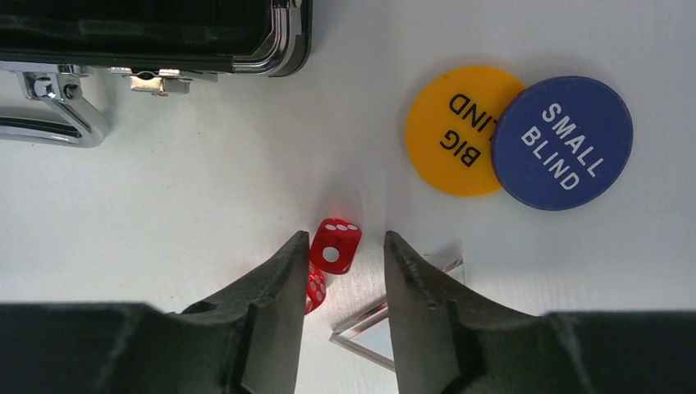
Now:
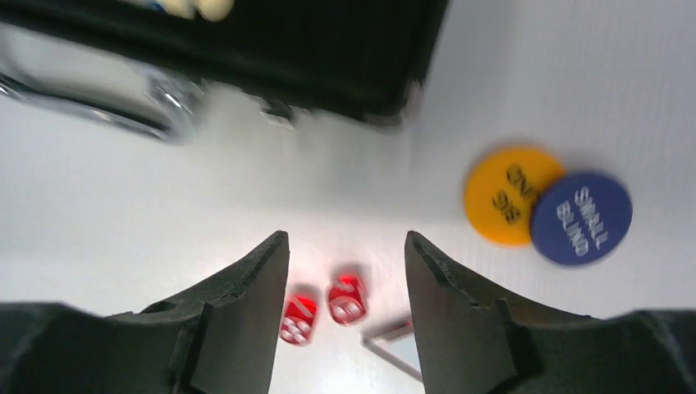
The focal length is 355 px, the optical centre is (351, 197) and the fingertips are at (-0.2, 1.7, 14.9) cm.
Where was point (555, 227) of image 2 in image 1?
[527, 162]
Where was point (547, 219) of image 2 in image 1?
[515, 154]
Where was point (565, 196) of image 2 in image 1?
[530, 121]
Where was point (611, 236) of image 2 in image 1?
[609, 162]
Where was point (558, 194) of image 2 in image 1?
[520, 118]
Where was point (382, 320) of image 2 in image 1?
[348, 307]
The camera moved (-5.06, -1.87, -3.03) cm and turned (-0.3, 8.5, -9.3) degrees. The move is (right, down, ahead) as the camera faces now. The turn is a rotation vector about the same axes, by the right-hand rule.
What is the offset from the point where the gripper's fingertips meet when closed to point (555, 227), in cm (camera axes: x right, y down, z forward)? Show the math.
Match in image 1: (527, 162)
Lens distortion: small
Corrected for the turn = (527, 162) rotated by (0.3, -8.5, 9.3) degrees = (469, 185)
Shift in x = 469 − 555 = -86 px
Pixels from centre = 469 − 351 = 118 px
Depth = (focal length × move right − pixels from centre × move ahead) / shift = (355 × (-5.06) − 118 × (-3.03)) / (-86) = (-1796.3 − (-357.54)) / (-86) = -1438.76 / (-86) = 16.7 cm
Right of the camera = (x − centre x) × depth / focal length = (555 − 351) × 16.7 / 355 = 9.6 cm
Down from the camera = (y − centre y) × depth / focal length = (227 − 197) × 16.7 / 355 = 1.4 cm
Offset = (right, down, depth) − fingertips = (9.6, 1.4, 16.7) − (-0.2, 1.7, 14.9) = (9.8, -0.3, 1.8) cm
Would the fingertips close on that exact spot? no
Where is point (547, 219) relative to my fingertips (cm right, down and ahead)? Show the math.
Match in image 1: (515, 154)
Lens distortion: small
Corrected for the turn = (515, 154) rotated by (0.3, -8.5, 9.3) degrees = (460, 176)
Shift in x = 460 − 547 = -87 px
Pixels from centre = 460 − 351 = 109 px
Depth = (focal length × move right − pixels from centre × move ahead) / shift = (355 × (-5.06) − 109 × (-3.03)) / (-87) = (-1796.3 − (-330.27)) / (-87) = -1466.03 / (-87) = 16.9 cm
Right of the camera ≈ 9.5 cm
Down from the camera ≈ 1.1 cm
Offset = (right, down, depth) − fingertips = (9.5, 1.1, 16.9) − (-0.2, 1.7, 14.9) = (9.7, -0.6, 2.0) cm
Would the fingertips close on that exact spot? no
